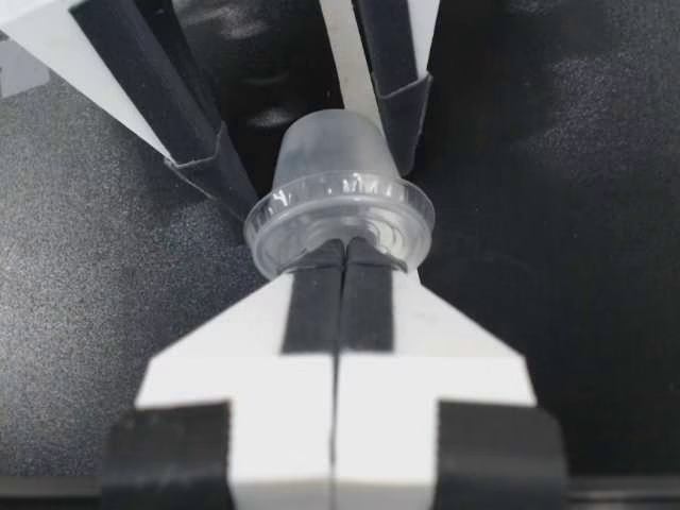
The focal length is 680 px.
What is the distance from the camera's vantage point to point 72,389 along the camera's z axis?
20.6 centimetres

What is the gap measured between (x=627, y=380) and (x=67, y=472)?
0.525 feet

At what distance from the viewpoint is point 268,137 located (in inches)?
8.07

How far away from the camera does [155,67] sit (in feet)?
0.440

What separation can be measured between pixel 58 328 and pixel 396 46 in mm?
138

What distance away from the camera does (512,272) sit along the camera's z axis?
18.0 centimetres

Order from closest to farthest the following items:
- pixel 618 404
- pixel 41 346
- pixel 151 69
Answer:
pixel 151 69
pixel 618 404
pixel 41 346

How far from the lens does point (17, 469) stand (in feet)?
0.676

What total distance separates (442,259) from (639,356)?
0.055 meters

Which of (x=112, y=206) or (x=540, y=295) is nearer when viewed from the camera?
(x=540, y=295)

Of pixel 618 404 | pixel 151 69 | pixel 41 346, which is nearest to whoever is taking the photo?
pixel 151 69

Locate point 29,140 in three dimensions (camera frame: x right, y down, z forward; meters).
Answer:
(-0.103, -0.042, 0.226)

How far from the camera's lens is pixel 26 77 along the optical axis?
0.758 ft

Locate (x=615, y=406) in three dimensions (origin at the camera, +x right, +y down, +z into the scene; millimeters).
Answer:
(69, 35, 168)

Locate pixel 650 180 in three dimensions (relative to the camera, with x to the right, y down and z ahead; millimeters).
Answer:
(82, -22, 176)

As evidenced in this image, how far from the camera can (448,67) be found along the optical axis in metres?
0.195

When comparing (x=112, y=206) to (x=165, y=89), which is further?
(x=112, y=206)

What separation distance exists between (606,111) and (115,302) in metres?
0.152

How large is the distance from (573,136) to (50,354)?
16.8 centimetres

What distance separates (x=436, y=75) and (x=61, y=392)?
0.484 feet

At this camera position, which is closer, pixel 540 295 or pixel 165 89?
pixel 165 89

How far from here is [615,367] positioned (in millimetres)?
170

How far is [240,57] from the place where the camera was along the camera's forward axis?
0.212 metres
